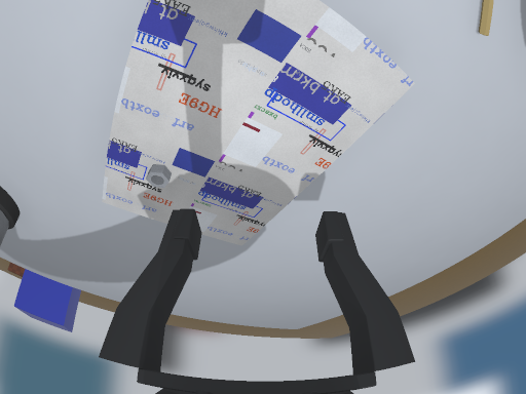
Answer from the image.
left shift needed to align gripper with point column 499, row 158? No
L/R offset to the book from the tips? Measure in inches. Left 0.3 in
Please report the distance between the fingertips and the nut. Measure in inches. 2.7 in
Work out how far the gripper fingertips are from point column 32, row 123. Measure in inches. 7.3 in
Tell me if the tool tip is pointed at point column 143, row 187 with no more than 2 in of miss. No
